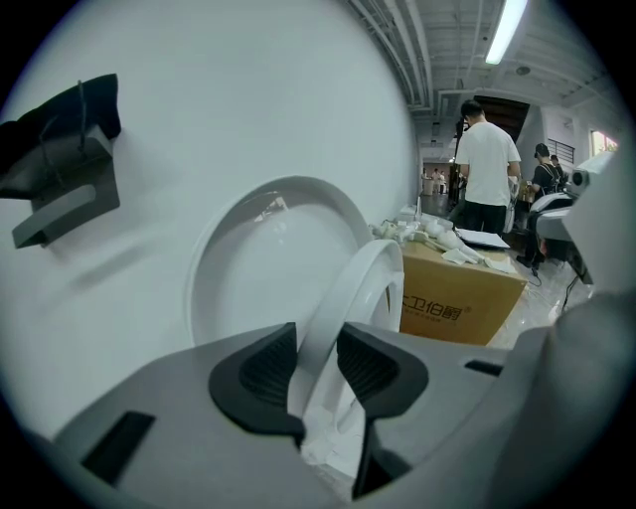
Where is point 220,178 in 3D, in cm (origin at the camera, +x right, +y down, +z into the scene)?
(-18.5, -14.1, 24.1)

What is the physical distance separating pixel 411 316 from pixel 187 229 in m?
0.932

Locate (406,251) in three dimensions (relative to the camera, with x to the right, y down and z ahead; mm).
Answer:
(426, -4, 644)

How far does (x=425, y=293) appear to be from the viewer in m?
0.582

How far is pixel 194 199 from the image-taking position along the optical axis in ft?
0.702

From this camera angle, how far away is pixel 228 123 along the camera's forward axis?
0.218 metres

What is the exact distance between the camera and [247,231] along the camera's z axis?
0.151 meters

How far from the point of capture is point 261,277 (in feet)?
0.543

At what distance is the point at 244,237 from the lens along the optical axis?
14.9 cm

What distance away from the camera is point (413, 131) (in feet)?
8.044

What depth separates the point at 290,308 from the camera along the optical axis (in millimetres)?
197

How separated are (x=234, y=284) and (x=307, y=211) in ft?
0.467

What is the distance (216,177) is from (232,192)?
0.043 m

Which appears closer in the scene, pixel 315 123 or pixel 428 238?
pixel 315 123

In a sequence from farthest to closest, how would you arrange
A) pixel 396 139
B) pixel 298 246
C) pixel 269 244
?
pixel 396 139
pixel 298 246
pixel 269 244

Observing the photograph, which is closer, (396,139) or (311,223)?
(311,223)

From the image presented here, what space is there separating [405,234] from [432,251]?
182 millimetres

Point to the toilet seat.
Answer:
(349,289)
